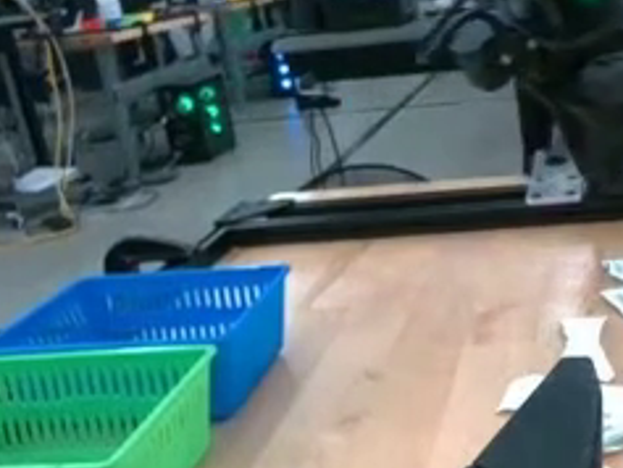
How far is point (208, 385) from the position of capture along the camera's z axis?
49.0 centimetres

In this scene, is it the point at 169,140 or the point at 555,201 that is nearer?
the point at 555,201

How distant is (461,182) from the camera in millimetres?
860

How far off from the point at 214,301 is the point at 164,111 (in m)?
3.63

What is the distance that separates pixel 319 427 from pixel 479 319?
15.2cm

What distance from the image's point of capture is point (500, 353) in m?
0.53

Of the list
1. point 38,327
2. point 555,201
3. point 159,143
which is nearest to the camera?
point 38,327

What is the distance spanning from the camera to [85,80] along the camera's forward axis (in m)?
4.00

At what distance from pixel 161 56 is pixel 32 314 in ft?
12.60

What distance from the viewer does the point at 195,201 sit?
3.73m

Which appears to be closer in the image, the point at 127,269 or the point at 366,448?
the point at 366,448

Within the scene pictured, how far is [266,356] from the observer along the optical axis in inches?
22.02

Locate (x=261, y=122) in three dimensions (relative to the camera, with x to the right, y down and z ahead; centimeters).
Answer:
(-25.5, -63.3, 504.3)

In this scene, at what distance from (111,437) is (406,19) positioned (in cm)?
88.2

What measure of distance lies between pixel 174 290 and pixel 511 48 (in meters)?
0.27

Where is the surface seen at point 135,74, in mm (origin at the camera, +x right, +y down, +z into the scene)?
(-770, -729, 4213)

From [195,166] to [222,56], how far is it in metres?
0.60

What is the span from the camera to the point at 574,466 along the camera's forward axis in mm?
70

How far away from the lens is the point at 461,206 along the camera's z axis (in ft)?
2.61

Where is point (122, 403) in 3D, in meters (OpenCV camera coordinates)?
(-0.098, 0.092, 0.501)

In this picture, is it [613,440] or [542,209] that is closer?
[613,440]

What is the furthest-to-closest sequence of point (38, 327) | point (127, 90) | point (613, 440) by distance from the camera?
point (127, 90)
point (38, 327)
point (613, 440)

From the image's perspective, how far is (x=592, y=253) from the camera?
25.55 inches
